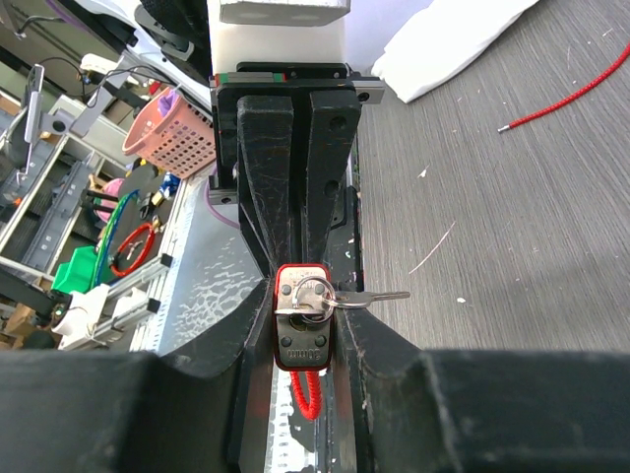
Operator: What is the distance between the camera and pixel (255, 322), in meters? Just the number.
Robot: 0.099
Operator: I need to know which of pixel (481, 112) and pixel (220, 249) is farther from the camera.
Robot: pixel (220, 249)
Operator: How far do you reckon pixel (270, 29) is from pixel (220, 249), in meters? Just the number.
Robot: 0.641
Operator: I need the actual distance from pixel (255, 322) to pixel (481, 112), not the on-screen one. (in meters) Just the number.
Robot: 0.493
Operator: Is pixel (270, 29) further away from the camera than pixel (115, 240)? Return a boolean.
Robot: False
